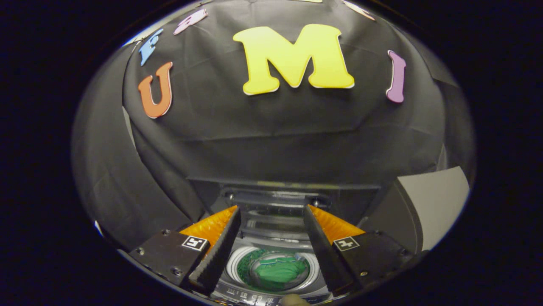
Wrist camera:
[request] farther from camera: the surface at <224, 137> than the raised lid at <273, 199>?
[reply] Yes
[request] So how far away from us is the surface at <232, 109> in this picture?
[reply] 45.6 cm
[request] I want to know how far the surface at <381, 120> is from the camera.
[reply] 41.8 cm
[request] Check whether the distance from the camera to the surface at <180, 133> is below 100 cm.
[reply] Yes
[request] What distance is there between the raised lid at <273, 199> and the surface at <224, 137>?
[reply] 41.2 cm
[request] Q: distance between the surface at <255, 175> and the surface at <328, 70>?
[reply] 58.4 cm
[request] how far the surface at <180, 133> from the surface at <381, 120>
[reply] 90.3 cm
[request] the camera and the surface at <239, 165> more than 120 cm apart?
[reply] No
